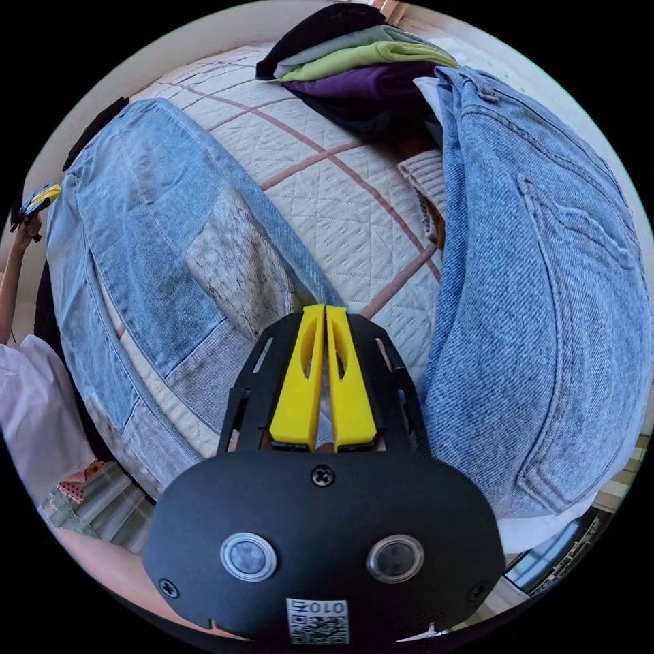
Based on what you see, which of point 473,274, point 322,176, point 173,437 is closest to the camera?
point 473,274

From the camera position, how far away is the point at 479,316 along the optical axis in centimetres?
6.2

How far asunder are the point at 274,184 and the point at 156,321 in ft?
0.626

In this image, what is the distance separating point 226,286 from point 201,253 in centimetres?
4.6

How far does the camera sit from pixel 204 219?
0.485ft

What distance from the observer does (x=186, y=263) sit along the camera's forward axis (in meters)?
0.145

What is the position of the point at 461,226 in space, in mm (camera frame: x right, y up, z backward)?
(75, 60, -81)

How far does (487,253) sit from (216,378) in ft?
0.692

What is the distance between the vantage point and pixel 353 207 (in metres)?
0.183

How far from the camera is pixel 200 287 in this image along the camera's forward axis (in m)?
0.150

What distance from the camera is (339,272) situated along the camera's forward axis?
0.593 feet

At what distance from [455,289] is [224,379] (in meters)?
0.192

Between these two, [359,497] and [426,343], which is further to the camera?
[426,343]

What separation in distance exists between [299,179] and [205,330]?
0.623 feet

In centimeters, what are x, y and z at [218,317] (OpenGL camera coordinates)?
(-9.6, 1.5, -15.4)

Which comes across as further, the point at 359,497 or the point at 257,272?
the point at 257,272

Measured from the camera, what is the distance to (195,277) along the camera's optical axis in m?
0.146

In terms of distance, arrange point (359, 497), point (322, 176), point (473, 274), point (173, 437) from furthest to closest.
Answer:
1. point (322, 176)
2. point (173, 437)
3. point (473, 274)
4. point (359, 497)

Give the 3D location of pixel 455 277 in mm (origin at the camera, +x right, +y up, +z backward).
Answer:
(69, 30, -86)

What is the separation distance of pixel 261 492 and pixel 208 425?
0.160 metres

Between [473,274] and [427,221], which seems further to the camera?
[427,221]

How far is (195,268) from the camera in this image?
143 mm

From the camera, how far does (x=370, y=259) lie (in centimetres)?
18.6
